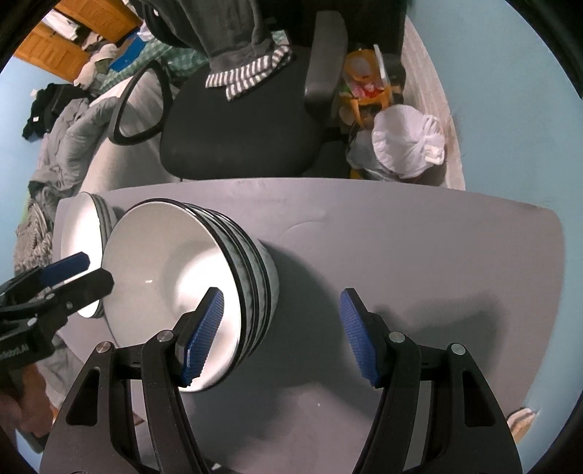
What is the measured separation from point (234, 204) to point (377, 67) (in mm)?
637

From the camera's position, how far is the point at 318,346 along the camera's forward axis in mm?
164

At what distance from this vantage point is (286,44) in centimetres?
40.9

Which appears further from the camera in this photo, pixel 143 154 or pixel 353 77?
pixel 143 154

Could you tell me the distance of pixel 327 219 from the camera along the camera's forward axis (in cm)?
16.9

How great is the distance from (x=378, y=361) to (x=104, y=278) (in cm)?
15.0

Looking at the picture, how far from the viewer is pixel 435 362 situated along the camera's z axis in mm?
60

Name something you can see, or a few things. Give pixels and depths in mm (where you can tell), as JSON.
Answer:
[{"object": "bowls", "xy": [175, 270], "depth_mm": 155}, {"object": "plates", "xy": [78, 233]}]

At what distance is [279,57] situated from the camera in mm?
406

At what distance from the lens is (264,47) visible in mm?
409

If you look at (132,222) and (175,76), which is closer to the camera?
(132,222)

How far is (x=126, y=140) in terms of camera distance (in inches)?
17.54

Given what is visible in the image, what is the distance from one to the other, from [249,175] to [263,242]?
0.316m

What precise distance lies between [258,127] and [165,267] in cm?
39.3

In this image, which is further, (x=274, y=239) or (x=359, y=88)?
(x=359, y=88)

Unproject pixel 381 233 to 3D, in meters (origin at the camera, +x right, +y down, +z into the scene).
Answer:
(0.073, -0.002, 0.156)

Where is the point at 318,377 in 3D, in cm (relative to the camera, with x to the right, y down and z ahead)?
(3.0, 11.9, 16.1)

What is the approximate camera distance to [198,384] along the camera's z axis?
9.7 centimetres
